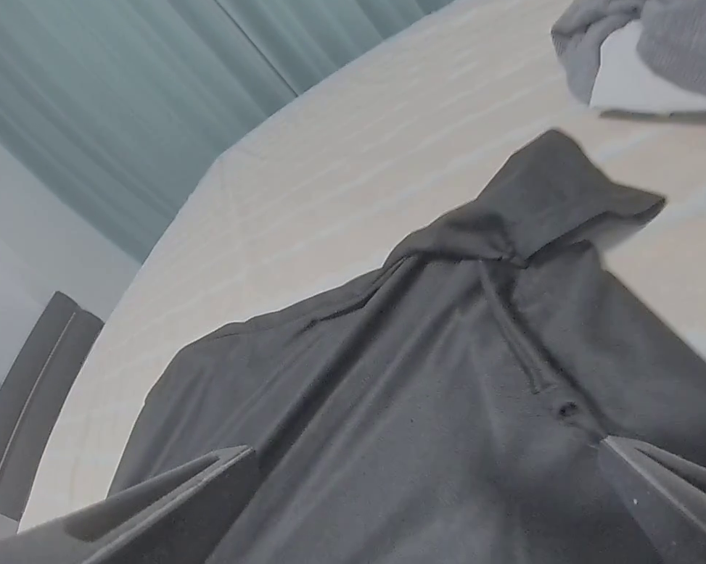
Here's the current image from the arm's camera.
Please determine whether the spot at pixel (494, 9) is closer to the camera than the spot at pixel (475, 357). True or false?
false
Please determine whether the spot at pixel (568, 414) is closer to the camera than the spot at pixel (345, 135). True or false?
true
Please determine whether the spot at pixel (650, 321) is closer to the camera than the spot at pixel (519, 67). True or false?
true
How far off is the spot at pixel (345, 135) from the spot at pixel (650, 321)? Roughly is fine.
52 centimetres
